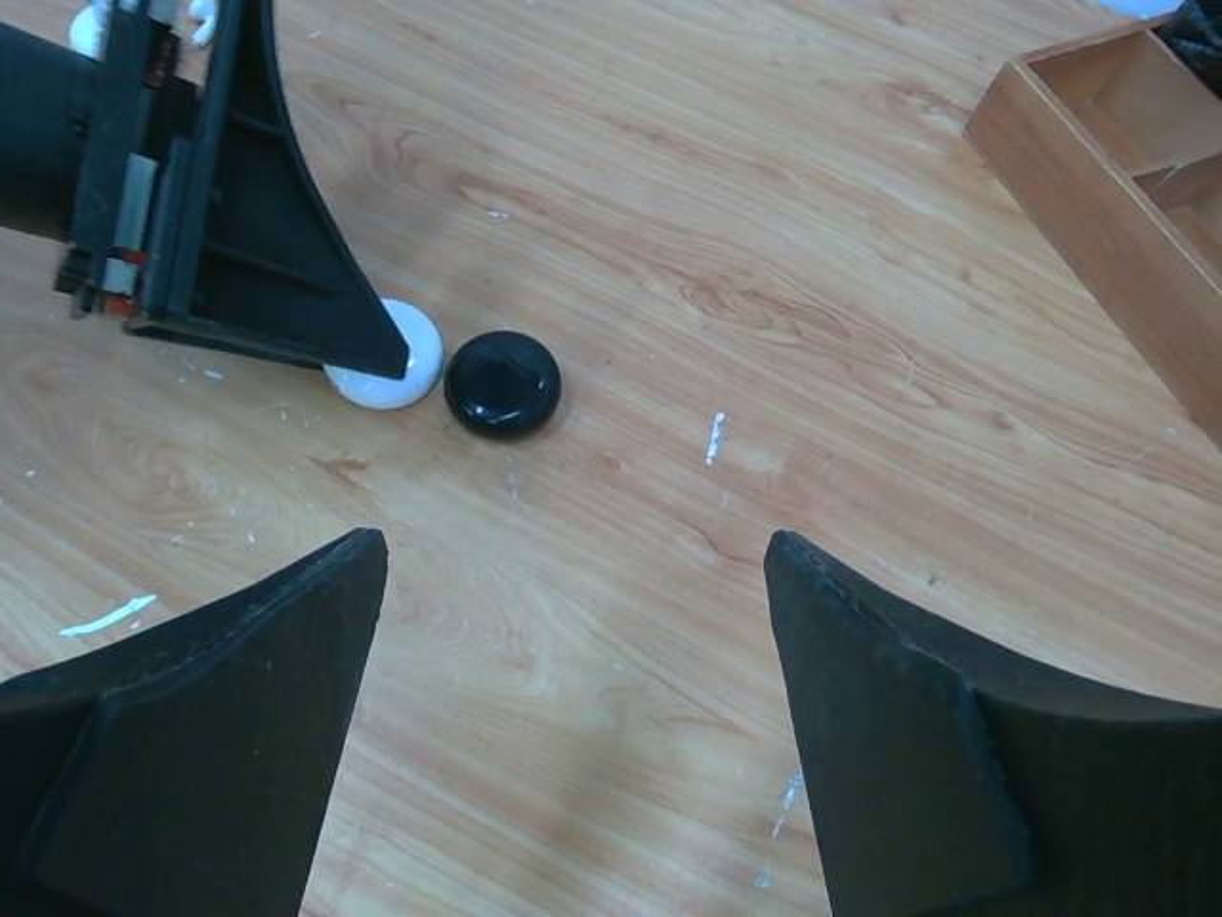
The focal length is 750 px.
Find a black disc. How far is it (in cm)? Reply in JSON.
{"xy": [503, 377], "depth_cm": 30.8}
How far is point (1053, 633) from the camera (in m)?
0.301
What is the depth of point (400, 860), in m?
0.251
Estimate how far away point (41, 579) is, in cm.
28.0
